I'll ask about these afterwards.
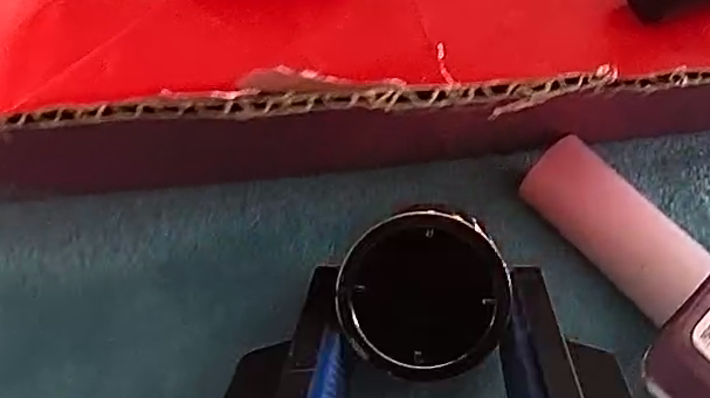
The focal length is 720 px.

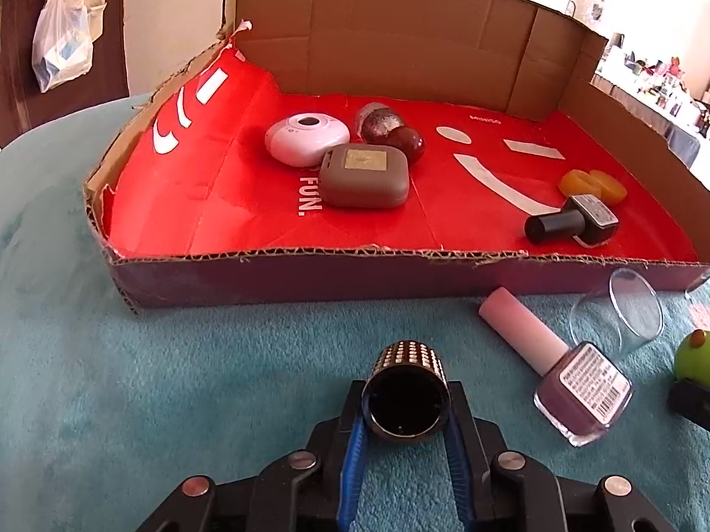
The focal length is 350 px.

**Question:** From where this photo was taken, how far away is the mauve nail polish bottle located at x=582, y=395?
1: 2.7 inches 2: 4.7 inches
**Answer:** 2

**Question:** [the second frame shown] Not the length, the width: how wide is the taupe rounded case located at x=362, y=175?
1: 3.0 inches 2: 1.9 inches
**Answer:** 2

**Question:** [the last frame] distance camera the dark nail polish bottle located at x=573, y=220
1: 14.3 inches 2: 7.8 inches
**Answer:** 2

